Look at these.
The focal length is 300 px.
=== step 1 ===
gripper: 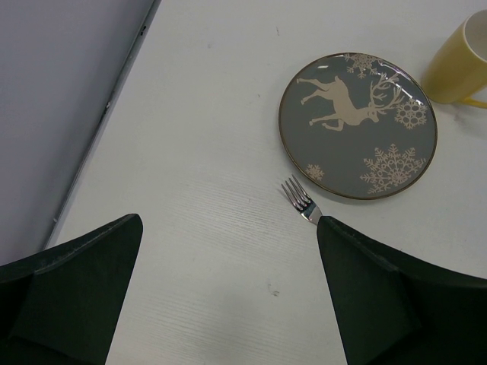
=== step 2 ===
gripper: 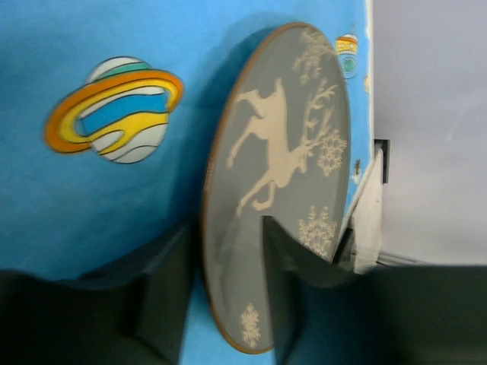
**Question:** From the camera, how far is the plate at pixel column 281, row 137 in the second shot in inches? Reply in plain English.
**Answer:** Somewhere near 7.7 in.

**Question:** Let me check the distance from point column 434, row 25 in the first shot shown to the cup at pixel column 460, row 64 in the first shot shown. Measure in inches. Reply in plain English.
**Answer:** 5.9 in

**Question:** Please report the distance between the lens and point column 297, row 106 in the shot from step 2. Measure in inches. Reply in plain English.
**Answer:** I'd estimate 8.2 in.

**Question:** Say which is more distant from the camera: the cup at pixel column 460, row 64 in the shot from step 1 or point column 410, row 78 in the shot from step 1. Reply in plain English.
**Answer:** Probably point column 410, row 78 in the shot from step 1.

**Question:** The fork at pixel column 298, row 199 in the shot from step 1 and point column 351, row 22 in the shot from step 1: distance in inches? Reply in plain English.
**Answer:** Around 11.7 in.

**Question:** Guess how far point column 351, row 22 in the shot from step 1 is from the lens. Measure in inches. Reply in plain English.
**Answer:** 17.9 in or so.

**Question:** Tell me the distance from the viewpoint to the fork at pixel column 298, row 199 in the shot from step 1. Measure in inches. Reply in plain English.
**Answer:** I'd estimate 15.3 in.

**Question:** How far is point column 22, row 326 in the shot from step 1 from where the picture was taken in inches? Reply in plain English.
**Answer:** 2.7 in.

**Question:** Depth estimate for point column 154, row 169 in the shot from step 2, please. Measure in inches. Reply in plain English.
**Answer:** I'd say 4.8 in.

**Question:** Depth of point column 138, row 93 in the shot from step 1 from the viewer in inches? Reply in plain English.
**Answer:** Its depth is about 16.8 in.

